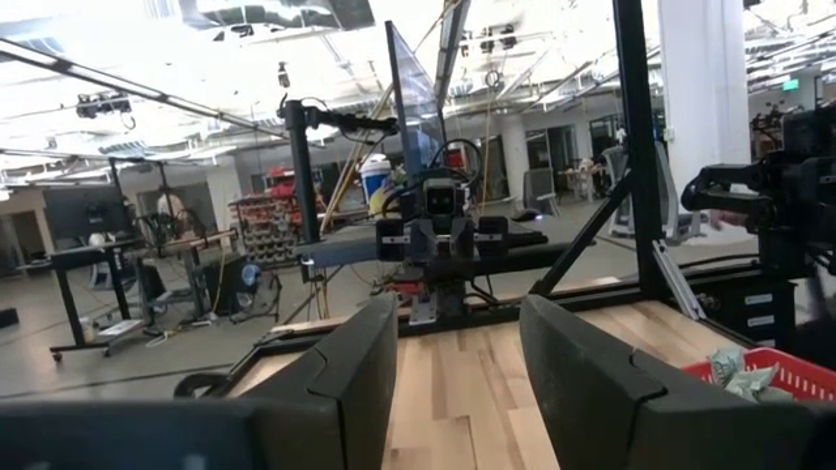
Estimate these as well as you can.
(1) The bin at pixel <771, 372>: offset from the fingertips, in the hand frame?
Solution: Right: 27 cm / down: 16 cm / forward: 18 cm.
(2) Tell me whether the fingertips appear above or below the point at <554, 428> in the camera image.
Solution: Above.
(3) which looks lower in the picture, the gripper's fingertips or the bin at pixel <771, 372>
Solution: The bin at pixel <771, 372>.
